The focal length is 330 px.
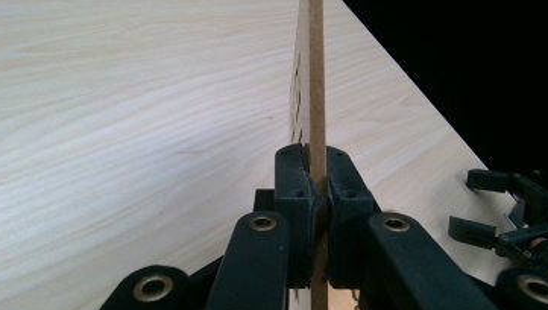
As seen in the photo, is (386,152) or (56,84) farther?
(386,152)

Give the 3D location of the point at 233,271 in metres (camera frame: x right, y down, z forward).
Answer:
(-0.007, 0.021, 0.060)

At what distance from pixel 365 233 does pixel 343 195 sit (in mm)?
11

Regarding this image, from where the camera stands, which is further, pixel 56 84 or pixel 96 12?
pixel 96 12

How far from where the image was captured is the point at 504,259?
351mm

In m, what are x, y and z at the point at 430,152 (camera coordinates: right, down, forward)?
(0.193, -0.003, 0.401)

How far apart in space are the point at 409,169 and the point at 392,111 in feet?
0.274

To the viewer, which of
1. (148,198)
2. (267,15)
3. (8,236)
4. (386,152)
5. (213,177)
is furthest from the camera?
(267,15)

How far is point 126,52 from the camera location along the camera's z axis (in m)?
0.306

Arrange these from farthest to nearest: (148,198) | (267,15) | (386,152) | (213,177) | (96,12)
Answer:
(267,15)
(386,152)
(96,12)
(213,177)
(148,198)

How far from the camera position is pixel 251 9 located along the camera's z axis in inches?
16.21

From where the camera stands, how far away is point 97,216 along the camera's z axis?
225 mm

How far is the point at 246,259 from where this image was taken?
0.209 ft

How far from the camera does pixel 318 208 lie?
85 millimetres

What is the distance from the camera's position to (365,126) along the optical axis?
0.378m

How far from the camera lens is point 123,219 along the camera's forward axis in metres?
0.230

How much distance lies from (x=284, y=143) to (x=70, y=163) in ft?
0.582

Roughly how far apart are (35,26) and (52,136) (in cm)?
11.3

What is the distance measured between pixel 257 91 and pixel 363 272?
282 mm

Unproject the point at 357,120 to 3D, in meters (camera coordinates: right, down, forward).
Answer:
(0.097, -0.039, 0.380)

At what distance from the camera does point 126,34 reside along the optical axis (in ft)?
1.040

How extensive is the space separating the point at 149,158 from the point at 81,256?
0.083 m
